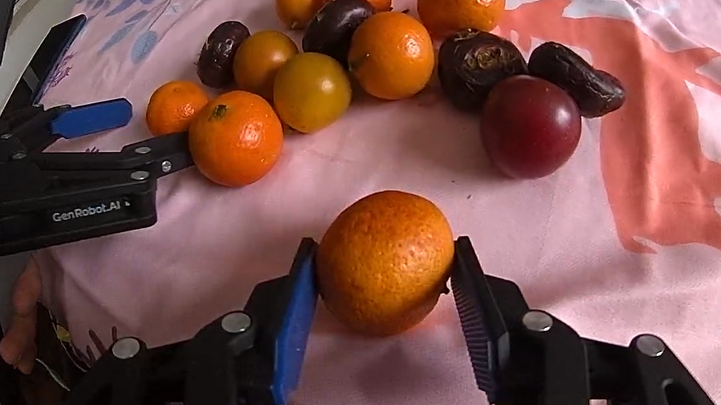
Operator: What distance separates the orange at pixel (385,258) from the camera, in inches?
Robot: 3.9 in
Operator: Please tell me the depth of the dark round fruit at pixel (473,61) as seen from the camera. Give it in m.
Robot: 0.166 m
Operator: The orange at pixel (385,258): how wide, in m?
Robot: 0.037 m
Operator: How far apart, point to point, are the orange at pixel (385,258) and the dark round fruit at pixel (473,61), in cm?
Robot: 10.2 cm
